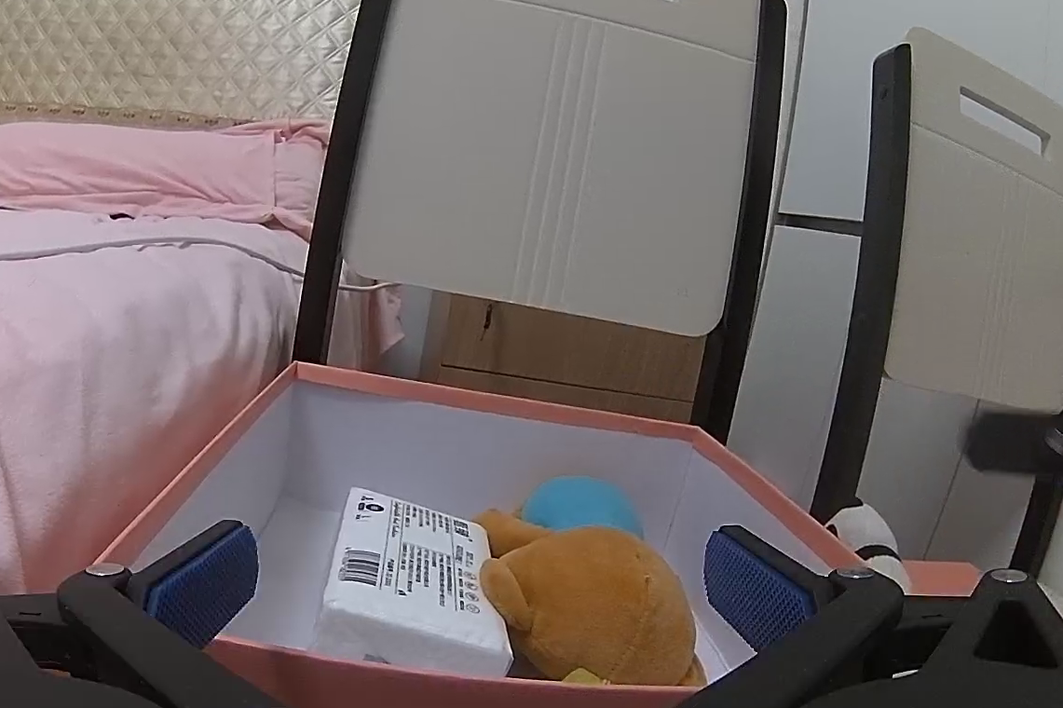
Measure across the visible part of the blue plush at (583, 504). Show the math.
Actual size ≈ 7.5 cm
Endpoints: (526, 499), (636, 509)
Size in pixels = √((636 − 526)² + (509 − 499)²) = 110 px
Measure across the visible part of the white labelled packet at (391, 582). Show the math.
Actual size ≈ 7.7 cm
Endpoints: (330, 568), (492, 606)
Size in pixels = √((492 − 330)² + (606 − 568)²) = 166 px
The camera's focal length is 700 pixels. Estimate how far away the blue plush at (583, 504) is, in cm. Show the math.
Distance = focal length × actual size / size in pixels = 700 × 7.5 / 110 = 47.7 cm
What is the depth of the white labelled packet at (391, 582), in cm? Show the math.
Distance = focal length × actual size / size in pixels = 700 × 7.7 / 166 = 32.5 cm
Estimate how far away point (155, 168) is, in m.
0.829
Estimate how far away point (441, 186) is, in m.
0.500
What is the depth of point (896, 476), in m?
0.898
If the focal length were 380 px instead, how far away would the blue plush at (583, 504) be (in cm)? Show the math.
Distance = focal length × actual size / size in pixels = 380 × 7.5 / 110 = 25.9 cm
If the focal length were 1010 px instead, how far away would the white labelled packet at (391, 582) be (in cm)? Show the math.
Distance = focal length × actual size / size in pixels = 1010 × 7.7 / 166 = 46.8 cm
